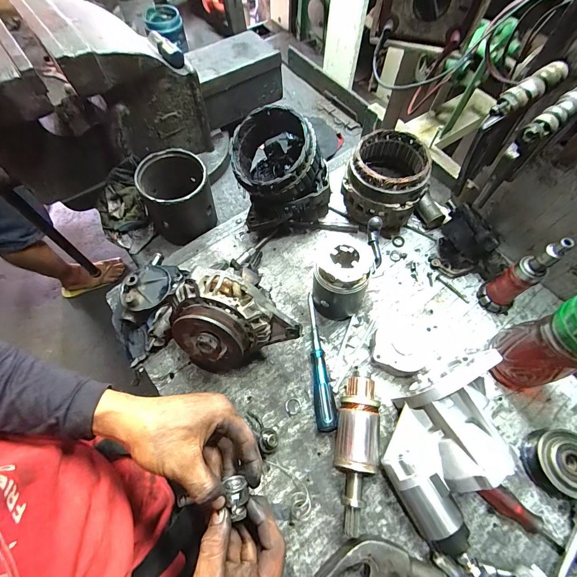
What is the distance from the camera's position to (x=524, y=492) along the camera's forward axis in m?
0.39

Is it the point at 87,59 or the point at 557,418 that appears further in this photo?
the point at 557,418

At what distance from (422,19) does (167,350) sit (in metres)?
0.55

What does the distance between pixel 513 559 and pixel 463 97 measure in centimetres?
85.5

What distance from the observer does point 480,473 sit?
30.9 centimetres

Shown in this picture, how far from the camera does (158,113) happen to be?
0.52 m

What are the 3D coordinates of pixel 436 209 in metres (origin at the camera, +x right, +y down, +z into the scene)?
(0.258, -0.137, 0.540)

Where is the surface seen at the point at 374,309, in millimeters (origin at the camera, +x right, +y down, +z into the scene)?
(137, 33, 493)

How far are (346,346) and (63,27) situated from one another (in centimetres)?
58.2

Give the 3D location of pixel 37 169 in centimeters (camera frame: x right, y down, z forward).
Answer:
(-40.8, -19.4, 50.4)

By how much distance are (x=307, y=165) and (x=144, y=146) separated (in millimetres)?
310

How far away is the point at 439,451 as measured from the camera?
35.0 cm

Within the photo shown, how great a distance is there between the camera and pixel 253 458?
311 millimetres

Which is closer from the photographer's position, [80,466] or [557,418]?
[80,466]

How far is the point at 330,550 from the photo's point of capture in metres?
0.36

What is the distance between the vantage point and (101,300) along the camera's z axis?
143.7 cm

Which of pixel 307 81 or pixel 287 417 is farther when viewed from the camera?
pixel 307 81

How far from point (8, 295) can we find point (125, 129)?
1.47m

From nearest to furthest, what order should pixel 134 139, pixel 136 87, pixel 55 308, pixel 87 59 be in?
pixel 87 59
pixel 136 87
pixel 134 139
pixel 55 308

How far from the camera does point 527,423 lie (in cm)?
42.1

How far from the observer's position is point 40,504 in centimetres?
24.9

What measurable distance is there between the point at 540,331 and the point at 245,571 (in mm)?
412

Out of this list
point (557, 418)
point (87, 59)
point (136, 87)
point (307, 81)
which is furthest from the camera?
point (307, 81)
